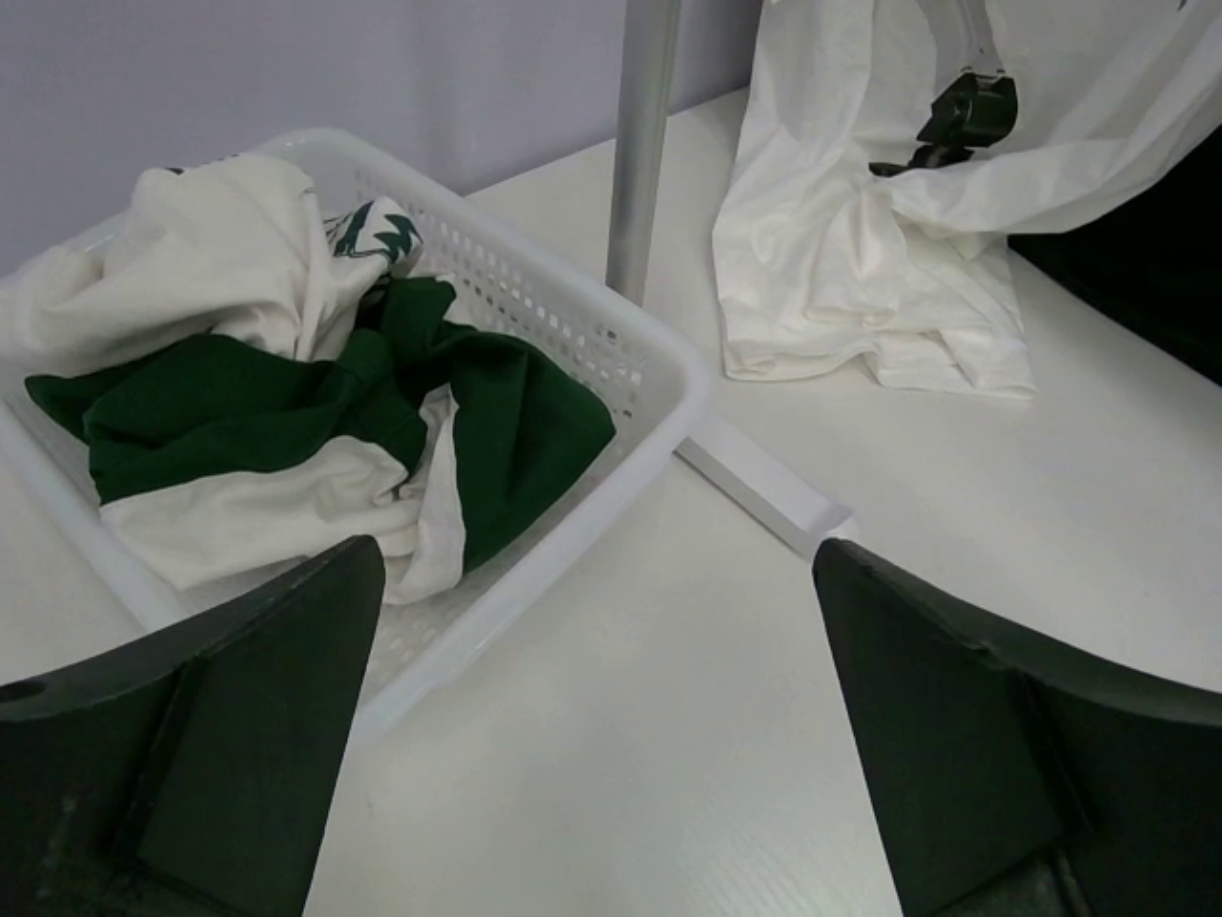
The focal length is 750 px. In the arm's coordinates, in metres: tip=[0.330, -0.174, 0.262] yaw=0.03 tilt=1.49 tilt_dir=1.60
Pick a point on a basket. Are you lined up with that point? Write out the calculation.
Basket: pixel (520, 291)
Where the gripper would land if it went straight down: (610, 814)
Gap right in the picture ≈ -0.055 m
Gap up in the picture ≈ 0.262 m
Picture right, in the arm's axes = (cos(yaw), sin(yaw)) = (cos(0.03), sin(0.03)) = (1.000, 0.030)
Picture up, in the arm's axes = (-sin(yaw), cos(yaw)) = (-0.030, 1.000)
Move = gap right × picture right + gap up × picture up = -0.055 × (1.000, 0.030) + 0.262 × (-0.030, 1.000) = (-0.063, 0.260) m
New position = tip + move = (0.330, -0.174) + (-0.063, 0.260) = (0.267, 0.086) m
Distance to move = √((-0.063)² + 0.260²) = 0.268 m
Lined up (within 0.02 m)? 0.268 ≥ 0.02, so no
